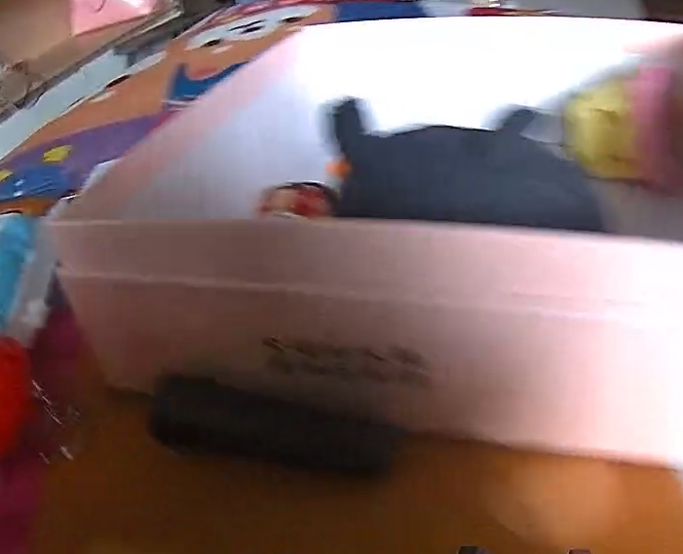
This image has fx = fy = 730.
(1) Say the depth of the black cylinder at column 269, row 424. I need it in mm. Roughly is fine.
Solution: 204
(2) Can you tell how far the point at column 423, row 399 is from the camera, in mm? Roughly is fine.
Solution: 198
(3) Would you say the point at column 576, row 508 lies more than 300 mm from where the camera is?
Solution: No
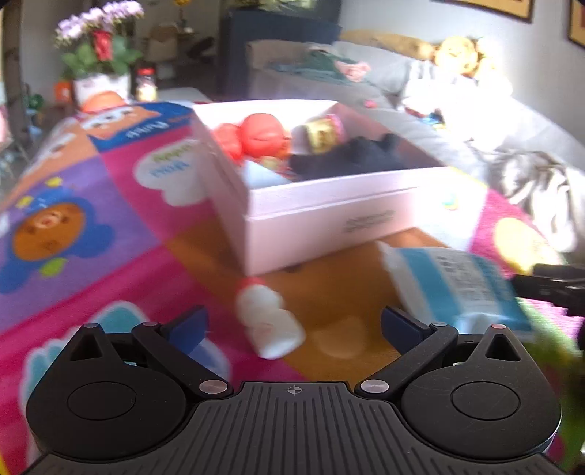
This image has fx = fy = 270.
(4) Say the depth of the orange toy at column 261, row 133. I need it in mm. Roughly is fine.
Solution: 256
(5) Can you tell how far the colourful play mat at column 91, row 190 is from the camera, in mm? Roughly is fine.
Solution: 232
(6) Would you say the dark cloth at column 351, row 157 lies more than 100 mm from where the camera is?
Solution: Yes
